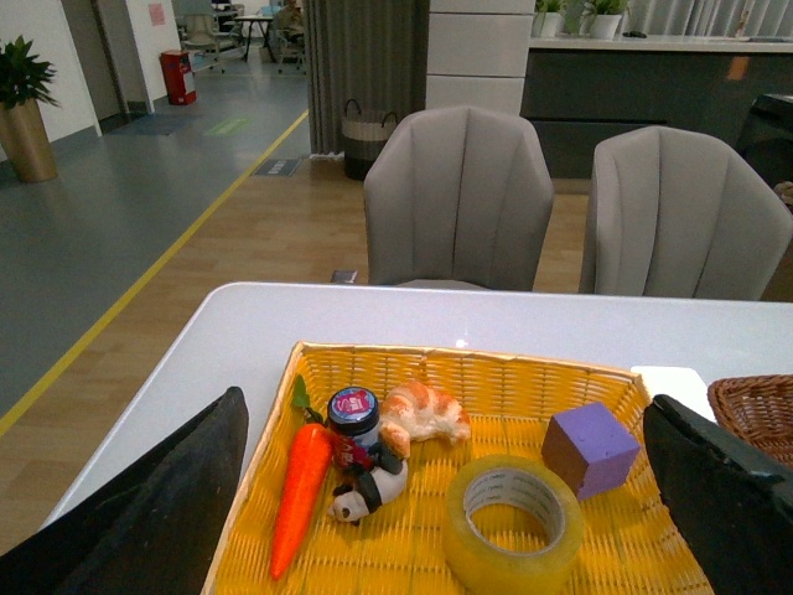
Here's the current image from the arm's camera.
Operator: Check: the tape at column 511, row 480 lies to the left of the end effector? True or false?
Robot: False.
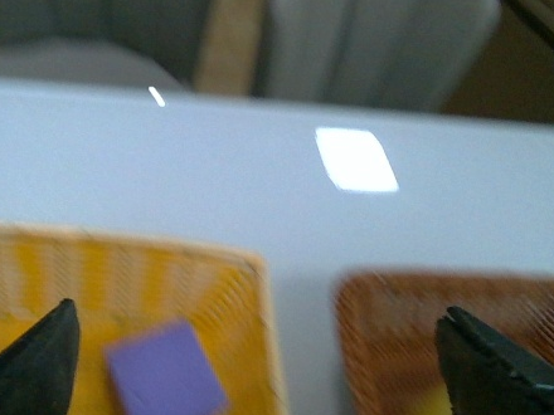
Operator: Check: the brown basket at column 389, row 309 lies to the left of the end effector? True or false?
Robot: False.
